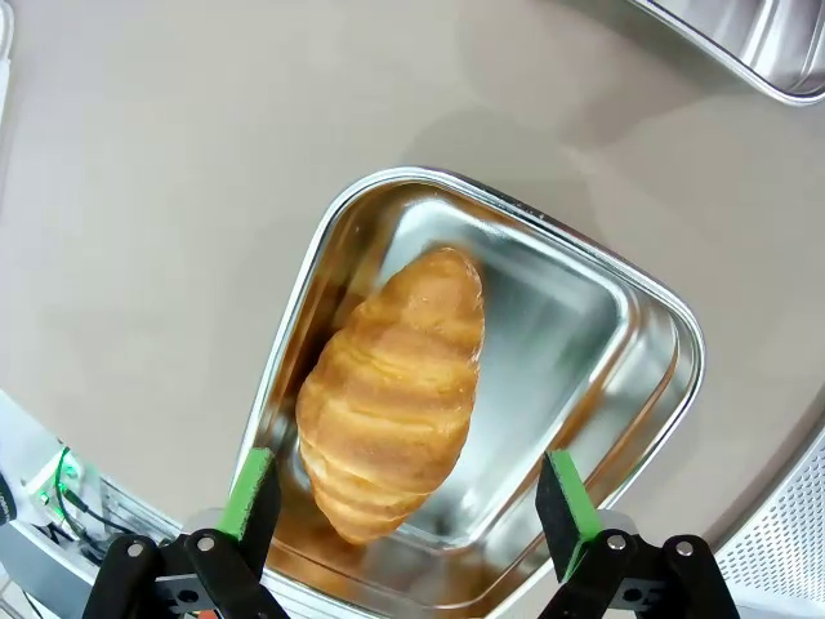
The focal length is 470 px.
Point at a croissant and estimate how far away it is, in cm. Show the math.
Pixel: (392, 387)
Endpoints: (323, 349), (467, 434)
Apparent size = √((467 - 323)² + (434 - 349)²) = 167 px
Physical size ≈ 6.3 cm
Distance from the camera = focal length × physical size / apparent size = 470 × 6.3 / 167 = 17.7 cm
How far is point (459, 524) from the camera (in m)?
0.226
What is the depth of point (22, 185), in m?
0.196
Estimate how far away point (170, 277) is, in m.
0.202
